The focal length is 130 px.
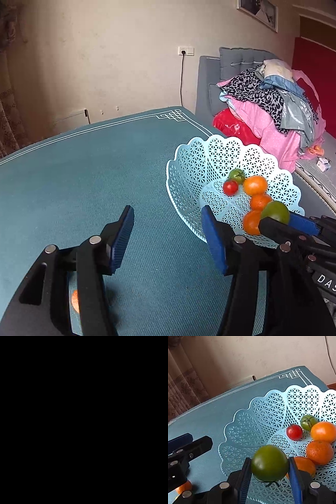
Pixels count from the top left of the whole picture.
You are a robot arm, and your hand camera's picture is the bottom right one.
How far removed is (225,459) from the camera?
172 mm

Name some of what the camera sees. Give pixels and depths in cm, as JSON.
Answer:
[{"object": "small red tomato", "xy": [294, 432], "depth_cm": 19.4}, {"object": "table", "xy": [208, 464], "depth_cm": 26.3}, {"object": "green tomato", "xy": [270, 463], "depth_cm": 9.8}, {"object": "basket", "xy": [250, 428], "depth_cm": 23.9}]

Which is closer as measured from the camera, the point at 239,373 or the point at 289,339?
the point at 289,339

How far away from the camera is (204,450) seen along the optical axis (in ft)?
0.474

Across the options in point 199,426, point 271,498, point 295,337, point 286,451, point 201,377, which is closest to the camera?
point 271,498

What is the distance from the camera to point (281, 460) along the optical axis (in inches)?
3.94

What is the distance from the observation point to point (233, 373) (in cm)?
137.3

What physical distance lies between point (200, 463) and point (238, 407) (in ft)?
0.650

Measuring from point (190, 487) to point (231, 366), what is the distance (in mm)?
1331

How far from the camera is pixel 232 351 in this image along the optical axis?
1223 millimetres

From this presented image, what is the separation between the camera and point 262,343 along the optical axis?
1.161 metres

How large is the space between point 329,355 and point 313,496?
1.596 metres

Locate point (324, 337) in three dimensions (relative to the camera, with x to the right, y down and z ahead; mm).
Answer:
(751, -939, 1038)

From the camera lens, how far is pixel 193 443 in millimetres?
134

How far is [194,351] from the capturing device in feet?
3.918

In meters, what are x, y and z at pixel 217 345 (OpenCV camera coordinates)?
(-0.391, -0.794, 1.177)

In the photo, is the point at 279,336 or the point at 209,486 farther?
the point at 279,336

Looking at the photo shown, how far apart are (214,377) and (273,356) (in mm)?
697
